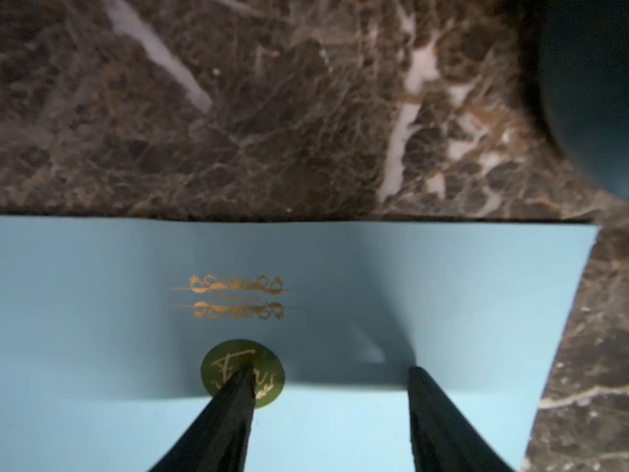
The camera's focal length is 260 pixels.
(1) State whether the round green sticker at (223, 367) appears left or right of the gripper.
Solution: left
